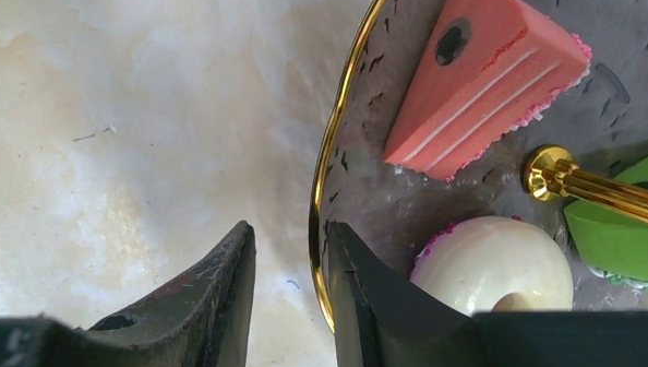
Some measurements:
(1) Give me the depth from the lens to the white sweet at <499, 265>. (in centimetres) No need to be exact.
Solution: 18 centimetres
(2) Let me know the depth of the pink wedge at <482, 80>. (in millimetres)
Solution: 155 millimetres
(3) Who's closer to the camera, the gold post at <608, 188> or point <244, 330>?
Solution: Point <244, 330>
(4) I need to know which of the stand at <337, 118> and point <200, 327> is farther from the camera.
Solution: The stand at <337, 118>
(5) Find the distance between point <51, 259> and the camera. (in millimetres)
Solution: 163 millimetres
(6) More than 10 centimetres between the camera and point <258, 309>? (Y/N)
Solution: Y
